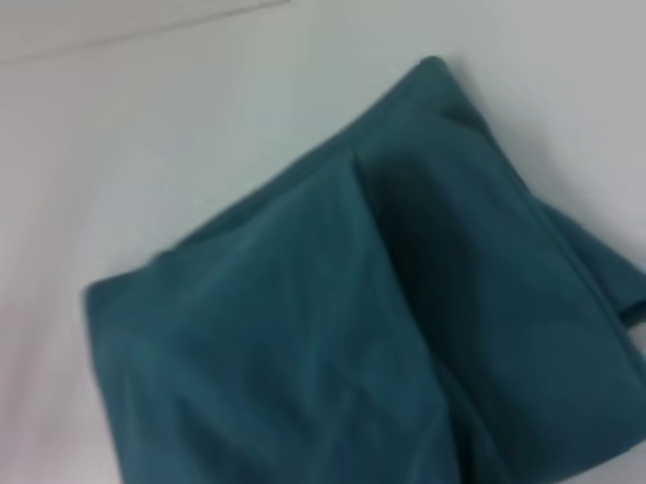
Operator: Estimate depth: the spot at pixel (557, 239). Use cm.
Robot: It's about 30.3 cm away.
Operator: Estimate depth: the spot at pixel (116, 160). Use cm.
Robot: It's about 49.5 cm away.
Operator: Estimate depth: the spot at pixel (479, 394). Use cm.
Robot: It's about 30.0 cm away.
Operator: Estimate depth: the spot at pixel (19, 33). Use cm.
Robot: It's about 63.2 cm away.
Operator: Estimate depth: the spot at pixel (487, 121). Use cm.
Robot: It's about 34.1 cm away.
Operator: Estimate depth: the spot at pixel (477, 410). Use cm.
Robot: It's about 29.9 cm away.
